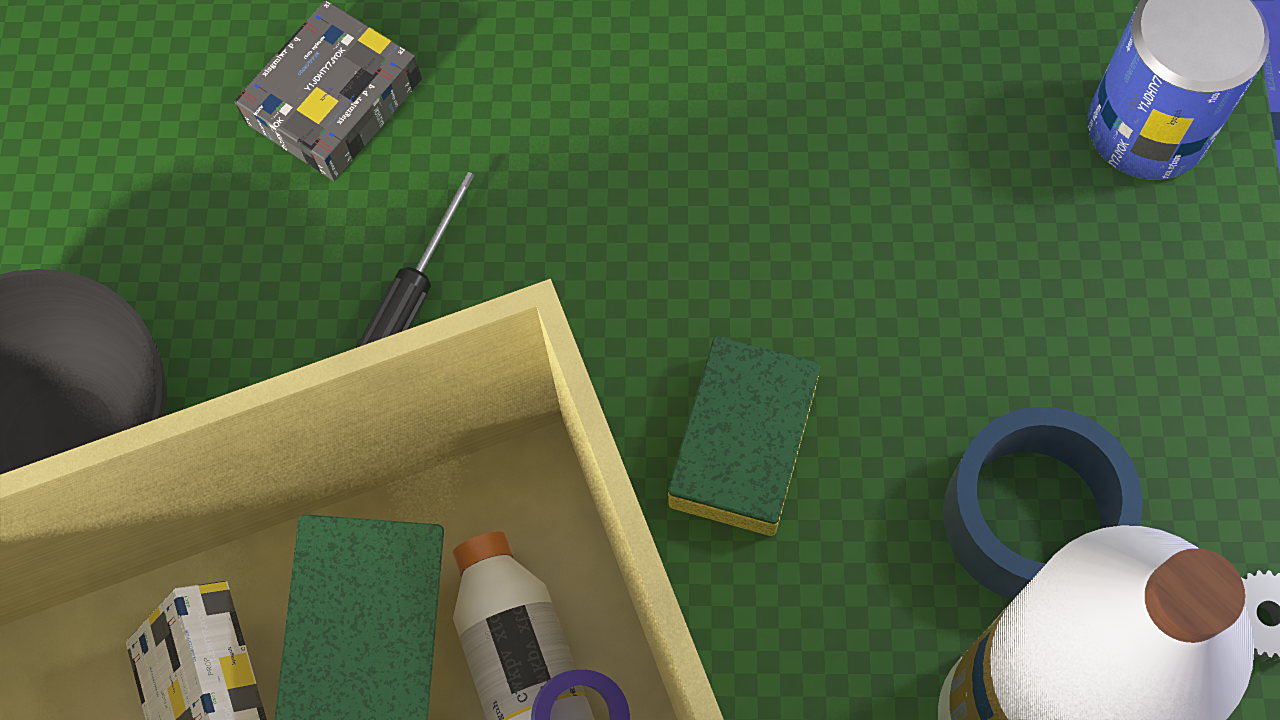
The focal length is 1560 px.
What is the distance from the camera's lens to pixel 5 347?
89.8 centimetres

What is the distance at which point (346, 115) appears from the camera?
0.938 m

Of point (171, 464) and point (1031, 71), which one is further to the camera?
point (1031, 71)

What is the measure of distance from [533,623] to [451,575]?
0.260ft

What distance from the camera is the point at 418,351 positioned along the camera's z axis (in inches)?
28.88

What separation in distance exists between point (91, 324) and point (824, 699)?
46.3cm

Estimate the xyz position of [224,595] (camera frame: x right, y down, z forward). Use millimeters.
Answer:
(-213, 121, 801)

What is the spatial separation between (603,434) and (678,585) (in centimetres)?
17.6

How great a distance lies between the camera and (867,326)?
0.911m

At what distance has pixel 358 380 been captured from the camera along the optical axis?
73.8 centimetres

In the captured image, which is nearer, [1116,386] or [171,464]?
[171,464]

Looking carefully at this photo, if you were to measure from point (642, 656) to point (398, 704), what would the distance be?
14.6 cm

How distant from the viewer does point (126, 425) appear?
35.26 inches

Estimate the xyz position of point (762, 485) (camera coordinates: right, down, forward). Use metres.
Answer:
(0.066, 0.068, 0.844)

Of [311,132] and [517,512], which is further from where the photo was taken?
[311,132]

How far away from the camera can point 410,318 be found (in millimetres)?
904

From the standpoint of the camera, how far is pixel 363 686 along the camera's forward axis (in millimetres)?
759
